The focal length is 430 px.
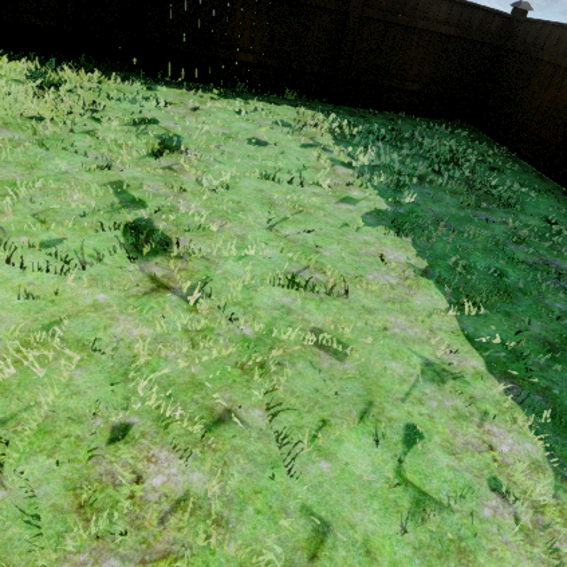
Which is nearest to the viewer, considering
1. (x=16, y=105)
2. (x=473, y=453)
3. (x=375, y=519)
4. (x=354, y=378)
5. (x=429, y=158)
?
(x=375, y=519)

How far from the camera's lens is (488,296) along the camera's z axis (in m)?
3.50

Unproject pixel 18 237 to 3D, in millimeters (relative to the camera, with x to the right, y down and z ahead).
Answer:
(-1853, -337, 3132)

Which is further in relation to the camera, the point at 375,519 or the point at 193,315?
the point at 193,315

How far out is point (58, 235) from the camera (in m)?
3.23

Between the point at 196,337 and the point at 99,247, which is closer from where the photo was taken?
the point at 196,337

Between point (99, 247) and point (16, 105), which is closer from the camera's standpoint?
point (99, 247)

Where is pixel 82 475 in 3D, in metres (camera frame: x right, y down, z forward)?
(-0.84, 0.80, 1.97)

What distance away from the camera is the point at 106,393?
2.29m

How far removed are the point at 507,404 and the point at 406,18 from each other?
677cm

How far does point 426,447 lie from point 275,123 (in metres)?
5.04

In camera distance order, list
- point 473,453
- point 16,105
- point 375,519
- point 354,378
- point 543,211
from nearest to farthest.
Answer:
point 375,519 < point 473,453 < point 354,378 < point 16,105 < point 543,211

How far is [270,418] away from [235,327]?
67 centimetres

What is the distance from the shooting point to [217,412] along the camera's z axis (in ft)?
7.53

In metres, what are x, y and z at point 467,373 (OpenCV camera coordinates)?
(1.20, 0.57, 2.78)

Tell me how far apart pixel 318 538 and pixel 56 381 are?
146 cm

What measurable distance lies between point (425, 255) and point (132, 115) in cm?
400

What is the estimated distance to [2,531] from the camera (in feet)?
5.83

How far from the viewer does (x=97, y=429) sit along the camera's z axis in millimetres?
2133

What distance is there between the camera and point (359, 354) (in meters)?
2.76

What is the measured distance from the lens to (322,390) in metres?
2.50

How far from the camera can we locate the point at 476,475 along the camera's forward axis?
2231 millimetres

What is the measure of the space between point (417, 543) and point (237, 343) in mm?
1364
